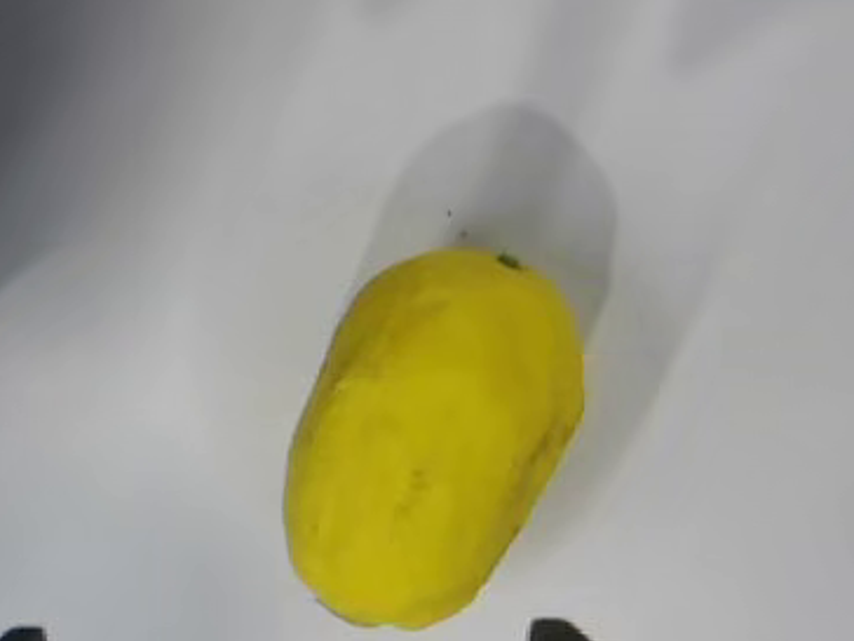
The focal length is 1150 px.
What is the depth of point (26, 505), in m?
0.260
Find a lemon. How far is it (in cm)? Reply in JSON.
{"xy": [442, 412], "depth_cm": 18.0}
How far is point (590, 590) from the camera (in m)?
0.230
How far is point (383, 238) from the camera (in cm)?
22.7
